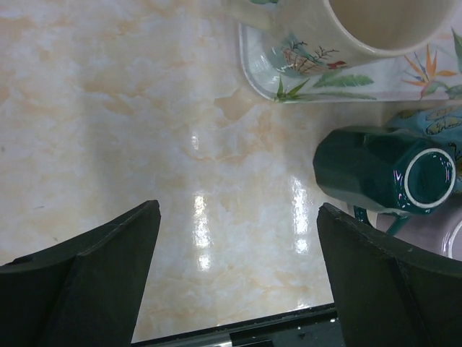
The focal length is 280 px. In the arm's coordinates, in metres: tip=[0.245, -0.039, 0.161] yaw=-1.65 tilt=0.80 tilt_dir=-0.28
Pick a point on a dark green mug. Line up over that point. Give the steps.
Dark green mug: at (384, 170)
Where the gripper would land: (208, 180)
Gap right in the image ~ 0.128 m
Gap up in the image ~ 0.015 m
Image right, in the arm's axes = (cos(yaw), sin(yaw)) = (cos(-1.65), sin(-1.65)) = (-0.079, -0.997)
Image up, in the arm's axes = (-sin(yaw), cos(yaw)) = (0.997, -0.079)
Move = gap right * image right + gap up * image up = 0.128 * (-0.079, -0.997) + 0.015 * (0.997, -0.079) = (0.005, -0.129) m
New position = tip + move = (0.245, -0.039) + (0.005, -0.129) = (0.250, -0.168) m
Length of the move = sqrt(0.005**2 + (-0.129)**2) = 0.129 m
Lined up already (within 0.02 m)? 0.129 >= 0.02, so no
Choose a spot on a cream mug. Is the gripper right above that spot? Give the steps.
Cream mug: at (318, 36)
Where the gripper would land: (208, 180)
Gap right in the image ~ 0.057 m
Gap up in the image ~ 0.102 m
Image right, in the arm's axes = (cos(yaw), sin(yaw)) = (cos(-1.65), sin(-1.65)) = (-0.079, -0.997)
Image up, in the arm's axes = (-sin(yaw), cos(yaw)) = (0.997, -0.079)
Move = gap right * image right + gap up * image up = 0.057 * (-0.079, -0.997) + 0.102 * (0.997, -0.079) = (0.097, -0.065) m
New position = tip + move = (0.245, -0.039) + (0.097, -0.065) = (0.342, -0.104) m
Length of the move = sqrt(0.097**2 + (-0.065)**2) = 0.117 m
Lined up (within 0.02 m)? 0.117 >= 0.02, so no
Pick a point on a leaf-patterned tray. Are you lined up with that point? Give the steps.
Leaf-patterned tray: at (429, 74)
Where the gripper would land: (208, 180)
Gap right in the image ~ 0.255 m
Gap up in the image ~ 0.118 m
Image right, in the arm's axes = (cos(yaw), sin(yaw)) = (cos(-1.65), sin(-1.65)) = (-0.079, -0.997)
Image up, in the arm's axes = (-sin(yaw), cos(yaw)) = (0.997, -0.079)
Move = gap right * image right + gap up * image up = 0.255 * (-0.079, -0.997) + 0.118 * (0.997, -0.079) = (0.098, -0.264) m
New position = tip + move = (0.245, -0.039) + (0.098, -0.264) = (0.343, -0.303) m
Length of the move = sqrt(0.098**2 + (-0.264)**2) = 0.282 m
Lined up (within 0.02 m)? 0.282 >= 0.02, so no
